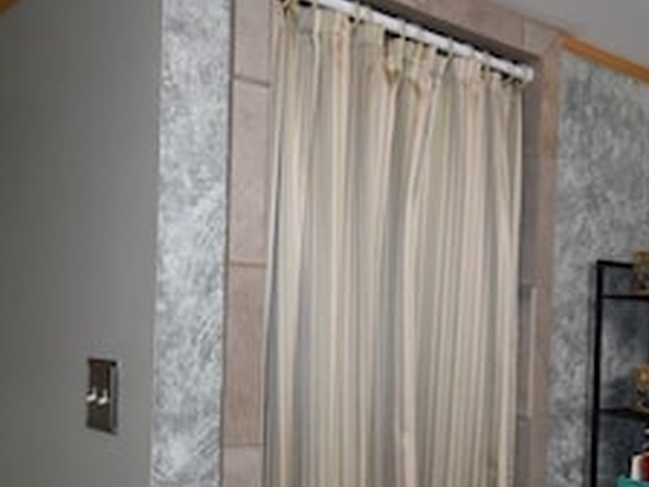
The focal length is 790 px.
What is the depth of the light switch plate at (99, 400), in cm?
156.0
